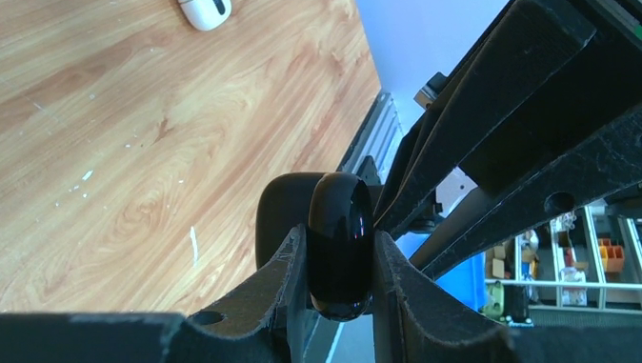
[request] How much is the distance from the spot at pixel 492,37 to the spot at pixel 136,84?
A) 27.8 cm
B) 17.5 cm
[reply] A) 27.8 cm
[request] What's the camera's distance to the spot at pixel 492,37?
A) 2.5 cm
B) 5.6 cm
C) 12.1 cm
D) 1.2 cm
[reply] C) 12.1 cm
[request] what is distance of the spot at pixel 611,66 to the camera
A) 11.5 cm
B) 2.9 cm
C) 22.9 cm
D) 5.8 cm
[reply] A) 11.5 cm
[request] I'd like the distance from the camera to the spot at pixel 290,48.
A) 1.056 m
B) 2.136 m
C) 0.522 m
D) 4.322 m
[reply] C) 0.522 m
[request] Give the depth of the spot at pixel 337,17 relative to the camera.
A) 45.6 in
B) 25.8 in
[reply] B) 25.8 in
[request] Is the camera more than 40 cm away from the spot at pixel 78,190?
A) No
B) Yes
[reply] A) No
